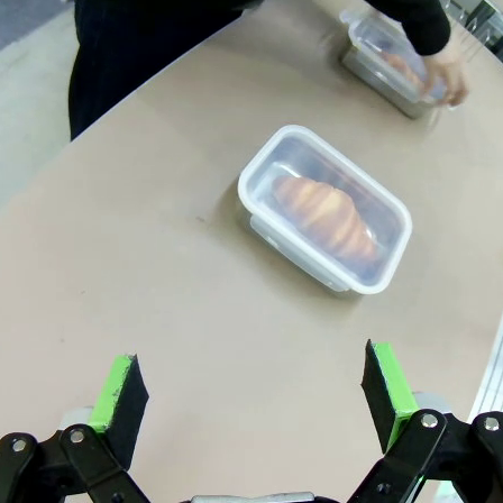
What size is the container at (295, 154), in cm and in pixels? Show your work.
Real span: about 19.1 cm
Opposite edges: (253, 158), (395, 269)
Span in the image = sqrt((395 - 253)^2 + (269 - 158)^2) = 180 px
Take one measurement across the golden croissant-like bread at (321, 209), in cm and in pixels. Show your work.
Real span: about 13.4 cm
Opposite edges: (287, 176), (371, 259)
Span in the image = sqrt((371 - 287)^2 + (259 - 176)^2) = 118 px
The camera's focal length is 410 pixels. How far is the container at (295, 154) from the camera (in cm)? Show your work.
Depth = focal length * real span / span in the image = 410 * 19.1 / 180 = 43.5 cm
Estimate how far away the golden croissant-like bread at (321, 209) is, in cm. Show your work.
Depth = focal length * real span / span in the image = 410 * 13.4 / 118 = 46.6 cm
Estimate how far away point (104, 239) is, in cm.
40.0
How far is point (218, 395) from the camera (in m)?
0.376
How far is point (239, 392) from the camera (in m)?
0.383
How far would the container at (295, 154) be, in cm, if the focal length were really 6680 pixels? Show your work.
Depth = focal length * real span / span in the image = 6680 * 19.1 / 180 = 708.8 cm
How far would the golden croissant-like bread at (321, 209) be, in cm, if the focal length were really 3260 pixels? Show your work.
Depth = focal length * real span / span in the image = 3260 * 13.4 / 118 = 370.2 cm
